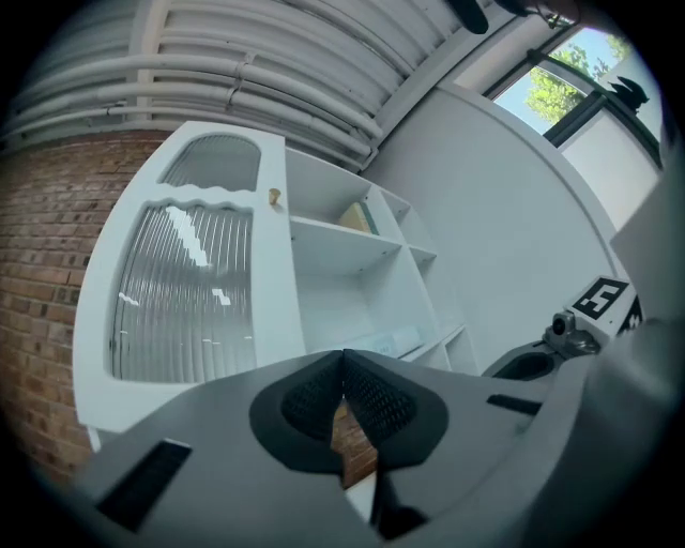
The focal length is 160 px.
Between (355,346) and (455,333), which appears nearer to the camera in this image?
(355,346)

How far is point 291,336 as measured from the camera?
0.645 ft

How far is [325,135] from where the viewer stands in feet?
2.975

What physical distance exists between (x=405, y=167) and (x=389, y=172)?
0.522 ft

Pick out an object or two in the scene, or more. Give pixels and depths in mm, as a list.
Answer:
- knob (274, 197): 255 mm

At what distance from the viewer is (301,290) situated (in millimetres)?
516

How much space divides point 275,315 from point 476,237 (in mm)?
990

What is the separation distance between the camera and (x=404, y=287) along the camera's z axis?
0.532m

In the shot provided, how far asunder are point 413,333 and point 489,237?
2.432 feet

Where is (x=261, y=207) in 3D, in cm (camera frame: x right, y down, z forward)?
(-14.0, -11.3, 25.3)

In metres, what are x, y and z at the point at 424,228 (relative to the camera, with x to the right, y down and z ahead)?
(0.428, -0.227, 0.780)

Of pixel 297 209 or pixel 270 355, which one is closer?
pixel 270 355

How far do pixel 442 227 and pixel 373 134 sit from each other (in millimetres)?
836

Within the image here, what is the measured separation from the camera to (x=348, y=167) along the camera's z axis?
1.325m

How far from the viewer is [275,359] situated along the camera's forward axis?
0.173 meters

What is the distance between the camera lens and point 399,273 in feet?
1.796

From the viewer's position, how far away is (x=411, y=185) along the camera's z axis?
1.037 metres

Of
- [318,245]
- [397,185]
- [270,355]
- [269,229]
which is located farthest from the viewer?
[397,185]
